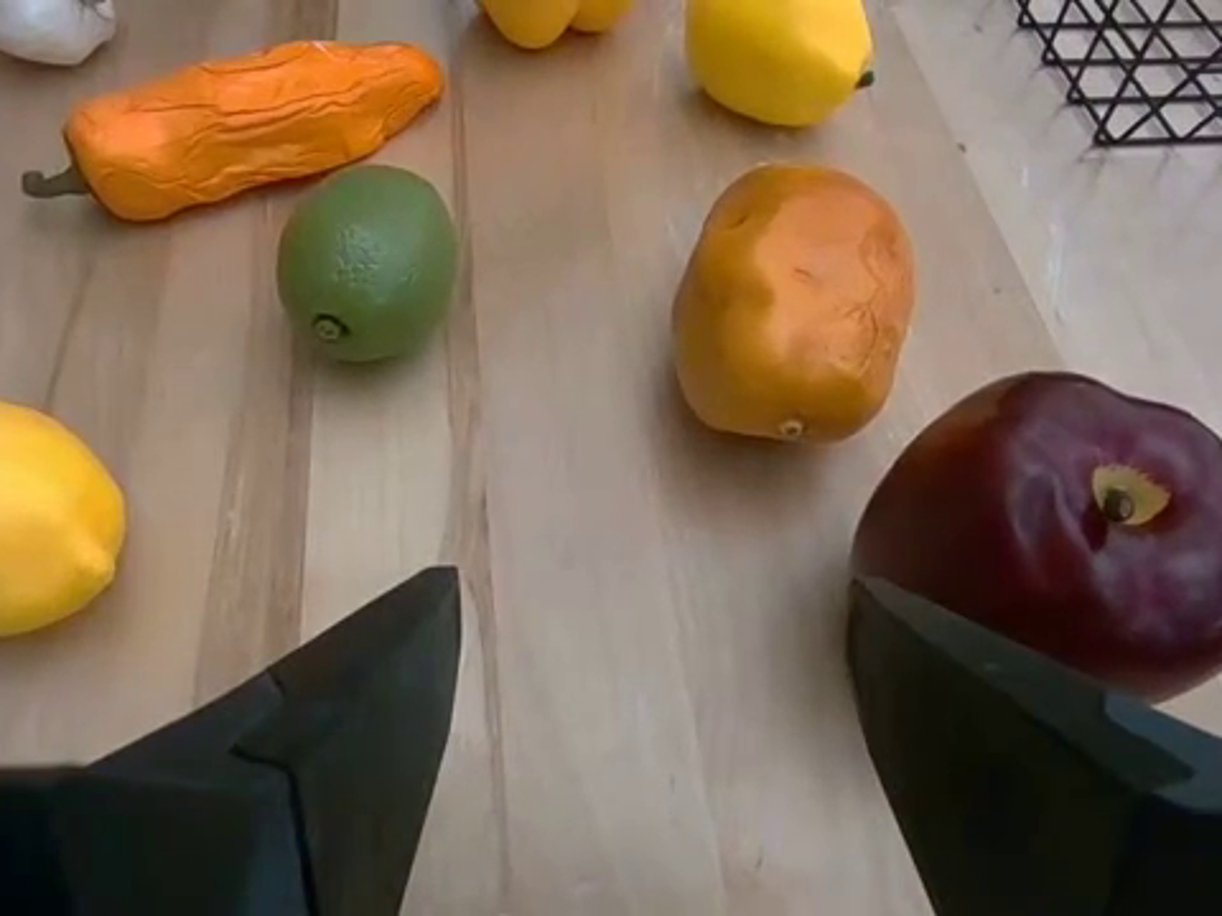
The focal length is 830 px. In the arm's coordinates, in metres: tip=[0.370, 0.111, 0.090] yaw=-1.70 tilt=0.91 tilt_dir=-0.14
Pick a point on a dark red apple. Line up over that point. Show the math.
Dark red apple: at (1065, 517)
Where the gripper would land: (628, 759)
Error right in the picture ≈ 0.075 m
Error up in the picture ≈ 0.027 m
Picture right, in the arm's axes = (cos(yaw), sin(yaw)) = (cos(-1.70), sin(-1.70)) = (-0.129, -0.992)
Picture up, in the arm's axes = (-sin(yaw), cos(yaw)) = (0.992, -0.129)
Move = error right * picture right + error up * picture up = 0.075 * (-0.129, -0.992) + 0.027 * (0.992, -0.129) = (0.017, -0.078) m
New position = tip + move = (0.370, 0.111) + (0.017, -0.078) = (0.387, 0.033) m
Distance to move = sqrt(0.017^2 + (-0.078)^2) = 0.080 m
Lined up before the move (within 0.02 m)? 0.080 >= 0.02, so no
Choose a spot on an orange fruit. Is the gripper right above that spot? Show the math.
Orange fruit: at (793, 314)
Where the gripper would land: (628, 759)
Error right in the picture ≈ 0.039 m
Error up in the picture ≈ 0.092 m
Picture right, in the arm's axes = (cos(yaw), sin(yaw)) = (cos(-1.70), sin(-1.70)) = (-0.129, -0.992)
Picture up, in the arm's axes = (-sin(yaw), cos(yaw)) = (0.992, -0.129)
Move = error right * picture right + error up * picture up = 0.039 * (-0.129, -0.992) + 0.092 * (0.992, -0.129) = (0.086, -0.051) m
New position = tip + move = (0.370, 0.111) + (0.086, -0.051) = (0.456, 0.060) m
Distance to move = sqrt(0.086^2 + (-0.051)^2) = 0.100 m
Lined up (within 0.02 m)? 0.100 >= 0.02, so no
